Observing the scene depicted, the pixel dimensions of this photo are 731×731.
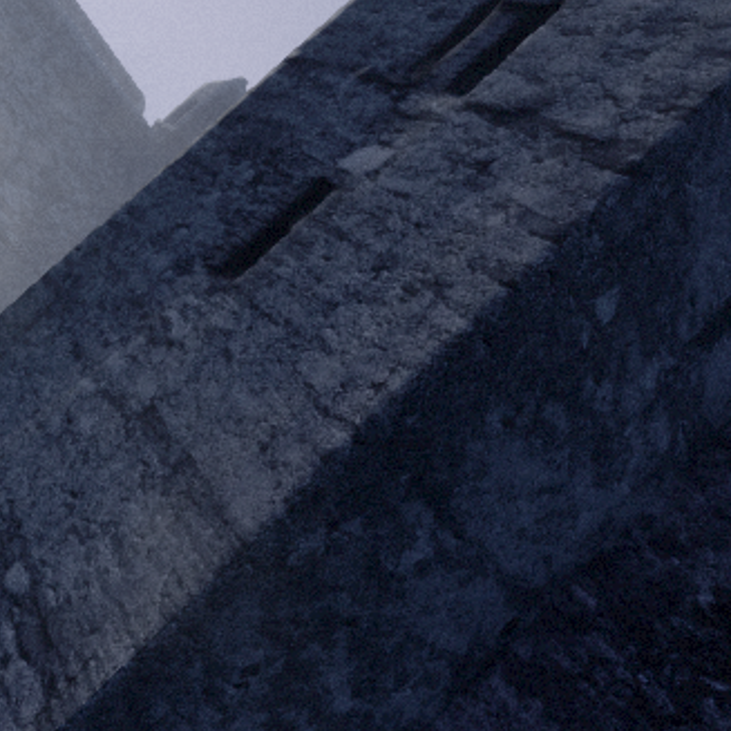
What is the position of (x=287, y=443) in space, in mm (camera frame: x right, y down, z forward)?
(-347, 356, 3105)

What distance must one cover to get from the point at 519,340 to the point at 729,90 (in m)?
1.41

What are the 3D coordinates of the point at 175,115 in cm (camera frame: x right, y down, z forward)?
(-741, -944, 2898)

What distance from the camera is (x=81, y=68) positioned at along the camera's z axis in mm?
25460

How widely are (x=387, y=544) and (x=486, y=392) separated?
2.80 feet

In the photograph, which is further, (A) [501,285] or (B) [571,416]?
(B) [571,416]

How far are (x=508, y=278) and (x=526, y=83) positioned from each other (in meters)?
1.43

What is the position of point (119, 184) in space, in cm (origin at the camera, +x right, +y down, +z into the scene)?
(-864, -614, 2578)

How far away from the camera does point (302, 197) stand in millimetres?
4340

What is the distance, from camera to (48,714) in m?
2.70

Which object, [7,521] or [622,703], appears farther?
[622,703]

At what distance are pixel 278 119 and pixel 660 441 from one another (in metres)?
3.29

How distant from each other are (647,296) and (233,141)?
303cm

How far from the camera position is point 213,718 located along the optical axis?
3148 mm

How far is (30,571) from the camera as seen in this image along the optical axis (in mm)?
3302

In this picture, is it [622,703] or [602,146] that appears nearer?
[602,146]

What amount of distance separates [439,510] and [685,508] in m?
2.13

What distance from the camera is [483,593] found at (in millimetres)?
4064

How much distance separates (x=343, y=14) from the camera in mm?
5724

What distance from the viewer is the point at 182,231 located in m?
4.75

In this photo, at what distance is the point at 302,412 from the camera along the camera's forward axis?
3.19 meters

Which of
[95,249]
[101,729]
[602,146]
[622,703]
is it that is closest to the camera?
[101,729]

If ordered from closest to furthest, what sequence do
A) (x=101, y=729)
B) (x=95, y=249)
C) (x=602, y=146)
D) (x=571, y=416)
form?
(x=101, y=729) < (x=602, y=146) < (x=571, y=416) < (x=95, y=249)
